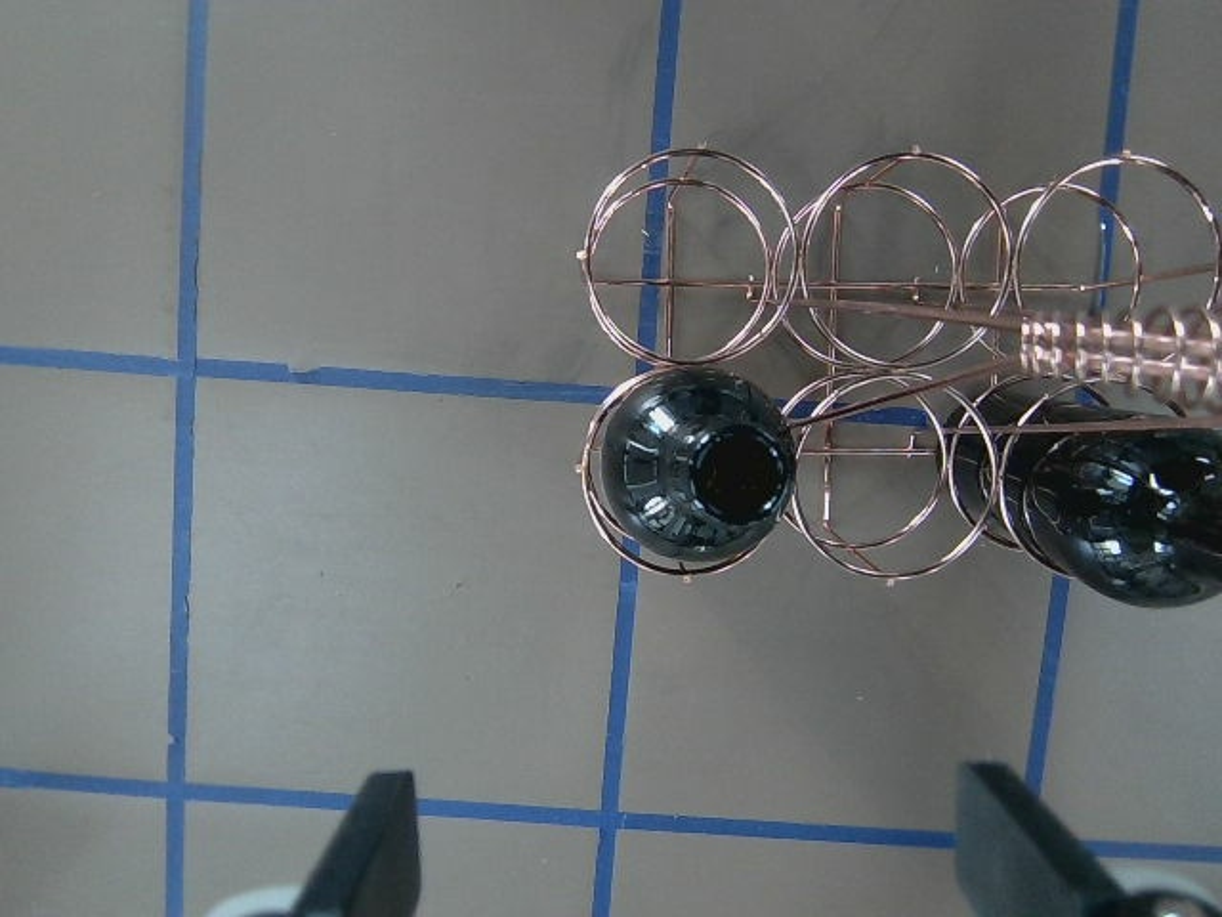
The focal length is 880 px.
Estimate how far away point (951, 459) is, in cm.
42.6
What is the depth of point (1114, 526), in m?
0.315
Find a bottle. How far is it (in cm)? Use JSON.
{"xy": [697, 447], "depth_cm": 22.5}
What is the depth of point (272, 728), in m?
0.491
